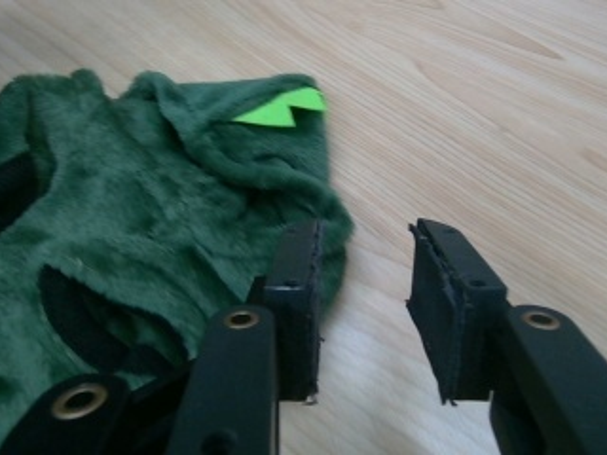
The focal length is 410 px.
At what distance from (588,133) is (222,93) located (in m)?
0.17

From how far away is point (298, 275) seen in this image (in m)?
0.08

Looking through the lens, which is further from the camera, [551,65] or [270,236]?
[551,65]

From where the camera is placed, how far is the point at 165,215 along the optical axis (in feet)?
0.50

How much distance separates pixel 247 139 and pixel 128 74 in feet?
0.31

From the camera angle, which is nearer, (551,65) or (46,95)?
(46,95)

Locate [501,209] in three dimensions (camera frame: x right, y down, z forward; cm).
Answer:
(8.0, -0.7, 16.2)

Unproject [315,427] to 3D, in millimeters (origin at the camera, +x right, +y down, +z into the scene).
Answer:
(4, 63, 128)

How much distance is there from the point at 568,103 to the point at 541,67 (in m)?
0.03

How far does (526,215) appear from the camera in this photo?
6.28 inches

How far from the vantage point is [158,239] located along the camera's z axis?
148 millimetres

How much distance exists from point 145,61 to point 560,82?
8.42 inches

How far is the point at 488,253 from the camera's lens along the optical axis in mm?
153

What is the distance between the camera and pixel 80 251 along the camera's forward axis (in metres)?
0.14

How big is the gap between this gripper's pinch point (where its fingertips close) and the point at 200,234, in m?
0.06

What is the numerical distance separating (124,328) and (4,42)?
210 millimetres

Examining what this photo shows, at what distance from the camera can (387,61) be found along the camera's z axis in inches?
8.27

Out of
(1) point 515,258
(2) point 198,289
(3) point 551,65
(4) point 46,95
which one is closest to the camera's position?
(2) point 198,289

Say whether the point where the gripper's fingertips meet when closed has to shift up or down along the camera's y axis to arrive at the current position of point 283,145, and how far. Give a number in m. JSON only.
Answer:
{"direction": "up", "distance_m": 0.043}

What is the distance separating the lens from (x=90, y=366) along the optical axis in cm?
11.1

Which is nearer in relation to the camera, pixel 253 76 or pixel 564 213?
pixel 564 213

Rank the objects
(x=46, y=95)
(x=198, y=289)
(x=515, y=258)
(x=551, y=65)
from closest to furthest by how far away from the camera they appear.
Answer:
(x=198, y=289), (x=515, y=258), (x=46, y=95), (x=551, y=65)

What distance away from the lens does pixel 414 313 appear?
109 mm

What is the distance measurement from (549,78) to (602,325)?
126mm

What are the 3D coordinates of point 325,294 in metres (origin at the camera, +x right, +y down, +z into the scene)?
(0.008, 0.024, 0.146)

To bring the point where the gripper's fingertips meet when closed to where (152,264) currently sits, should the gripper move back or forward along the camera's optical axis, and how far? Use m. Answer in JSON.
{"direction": "forward", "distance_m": 0.018}

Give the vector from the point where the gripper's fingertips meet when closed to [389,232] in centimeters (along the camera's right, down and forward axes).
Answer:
(1.7, -0.7, 4.9)
